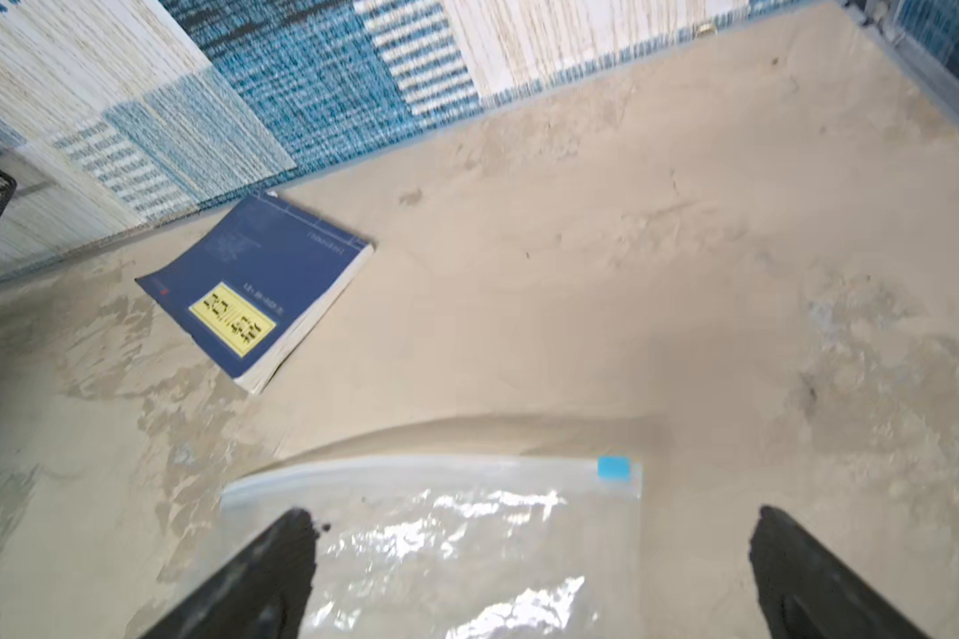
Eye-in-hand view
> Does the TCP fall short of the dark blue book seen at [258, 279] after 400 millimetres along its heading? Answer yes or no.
No.
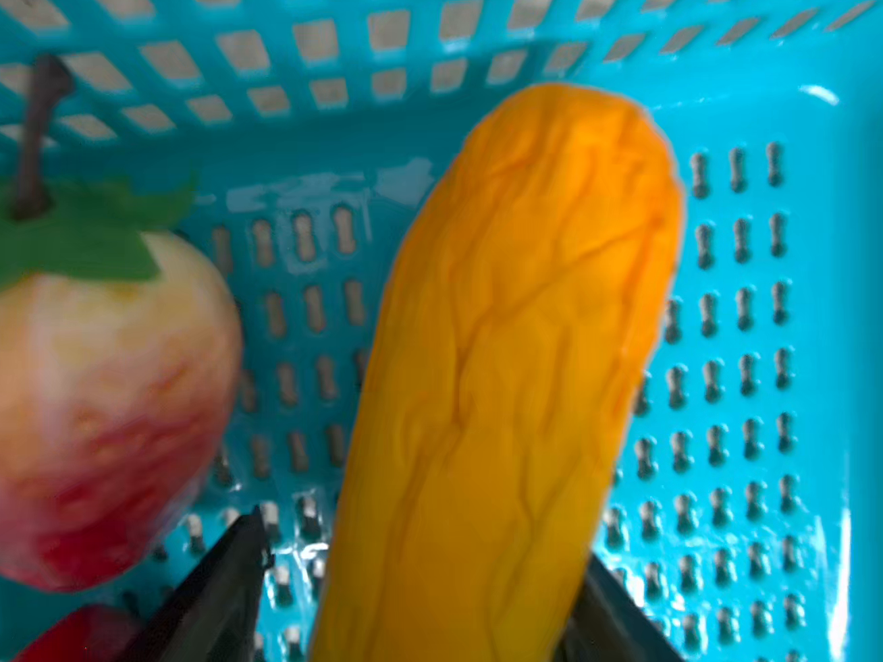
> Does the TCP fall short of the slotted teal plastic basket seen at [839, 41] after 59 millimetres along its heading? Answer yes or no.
No.
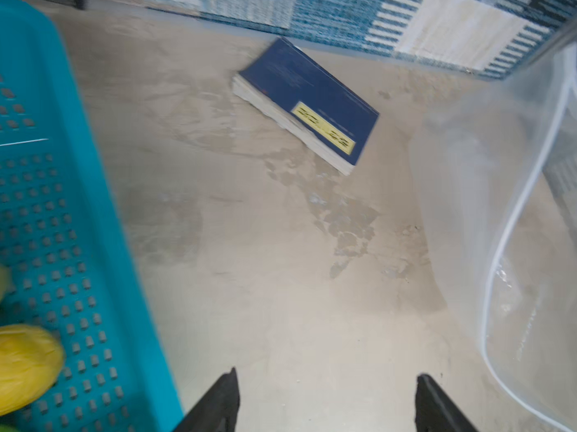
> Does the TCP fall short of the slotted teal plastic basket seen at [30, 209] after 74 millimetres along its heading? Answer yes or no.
Yes.
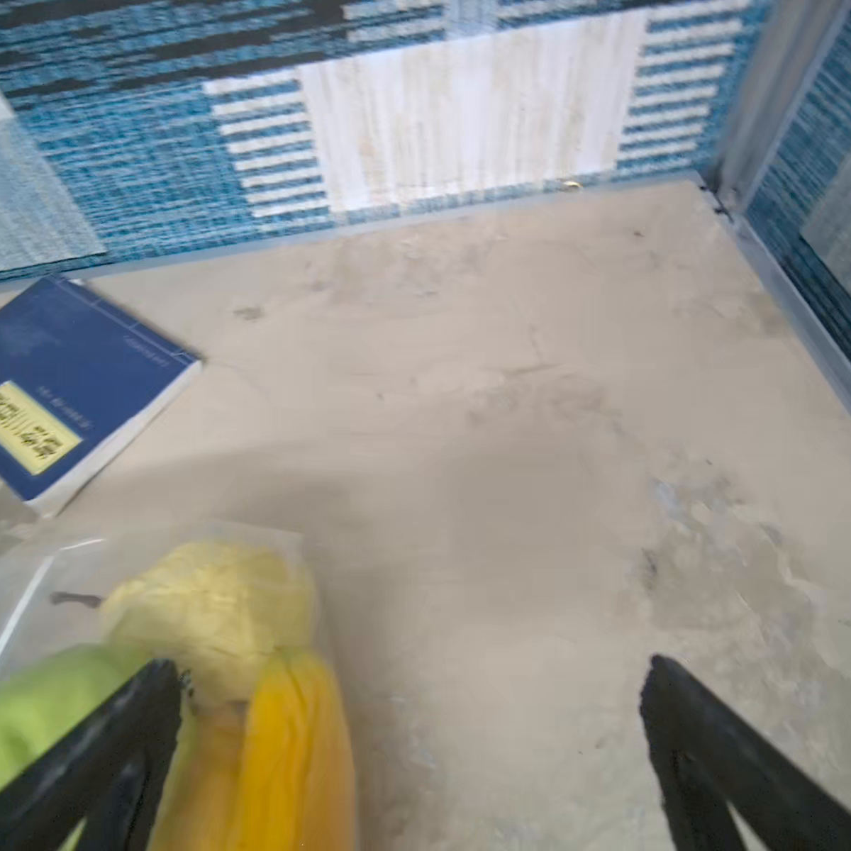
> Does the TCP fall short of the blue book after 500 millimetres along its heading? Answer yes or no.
No.
